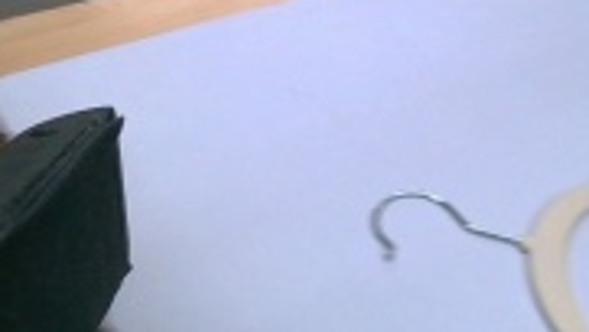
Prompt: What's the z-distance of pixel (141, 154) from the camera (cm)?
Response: 39.7 cm from the camera.

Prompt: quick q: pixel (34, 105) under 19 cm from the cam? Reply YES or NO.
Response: NO

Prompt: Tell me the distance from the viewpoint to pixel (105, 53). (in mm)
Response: It's 465 mm away.

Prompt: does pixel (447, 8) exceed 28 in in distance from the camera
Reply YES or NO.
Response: NO

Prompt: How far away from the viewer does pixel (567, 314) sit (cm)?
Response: Somewhere near 33.1 cm.

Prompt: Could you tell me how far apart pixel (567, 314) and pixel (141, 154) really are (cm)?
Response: Roughly 23.5 cm in a straight line.

